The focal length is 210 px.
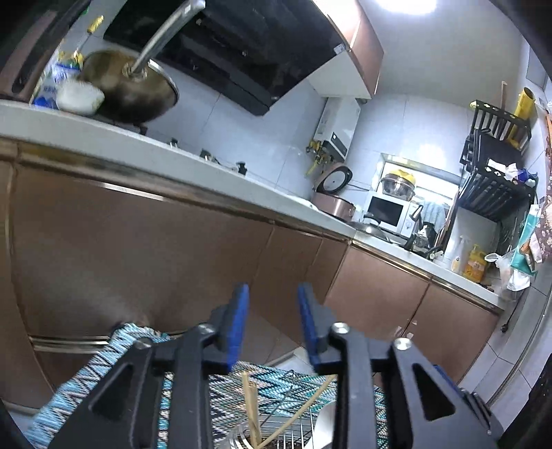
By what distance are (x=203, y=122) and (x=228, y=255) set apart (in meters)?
0.693

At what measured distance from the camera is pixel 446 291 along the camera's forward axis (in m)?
0.672

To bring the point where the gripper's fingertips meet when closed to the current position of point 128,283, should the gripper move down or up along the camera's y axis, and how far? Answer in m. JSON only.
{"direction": "down", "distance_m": 0.056}

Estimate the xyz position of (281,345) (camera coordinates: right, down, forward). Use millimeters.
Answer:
(37, 522, 886)

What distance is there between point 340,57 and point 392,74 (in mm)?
872

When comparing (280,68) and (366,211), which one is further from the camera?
(366,211)

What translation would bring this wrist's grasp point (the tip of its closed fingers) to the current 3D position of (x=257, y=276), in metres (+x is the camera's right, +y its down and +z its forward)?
(-0.043, 0.084, 0.432)

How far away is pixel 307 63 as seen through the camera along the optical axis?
0.741 meters

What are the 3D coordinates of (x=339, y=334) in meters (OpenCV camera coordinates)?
(0.027, 0.042, 0.078)

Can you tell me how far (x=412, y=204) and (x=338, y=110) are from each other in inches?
33.00

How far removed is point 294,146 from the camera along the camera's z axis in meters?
1.310

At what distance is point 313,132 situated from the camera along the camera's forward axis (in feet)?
4.510

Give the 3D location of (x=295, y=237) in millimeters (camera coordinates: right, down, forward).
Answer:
(64, 13, 626)

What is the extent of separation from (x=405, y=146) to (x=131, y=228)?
1.802 meters

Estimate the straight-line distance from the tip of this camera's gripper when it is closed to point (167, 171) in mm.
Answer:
264

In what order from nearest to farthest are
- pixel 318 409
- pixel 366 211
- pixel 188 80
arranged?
1. pixel 318 409
2. pixel 188 80
3. pixel 366 211

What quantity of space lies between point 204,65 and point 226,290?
85.3 cm

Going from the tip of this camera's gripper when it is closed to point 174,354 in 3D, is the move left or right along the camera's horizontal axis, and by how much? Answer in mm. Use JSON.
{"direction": "left", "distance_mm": 39}

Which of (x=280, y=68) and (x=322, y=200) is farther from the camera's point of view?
(x=322, y=200)

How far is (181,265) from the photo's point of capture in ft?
1.245

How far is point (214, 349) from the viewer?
0.241 feet

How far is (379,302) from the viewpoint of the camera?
2.845ft

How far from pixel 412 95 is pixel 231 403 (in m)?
2.234

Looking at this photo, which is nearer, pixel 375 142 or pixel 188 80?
pixel 188 80

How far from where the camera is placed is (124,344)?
0.881ft

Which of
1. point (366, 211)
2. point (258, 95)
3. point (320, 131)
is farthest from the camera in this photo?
point (366, 211)

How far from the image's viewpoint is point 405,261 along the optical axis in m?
0.820
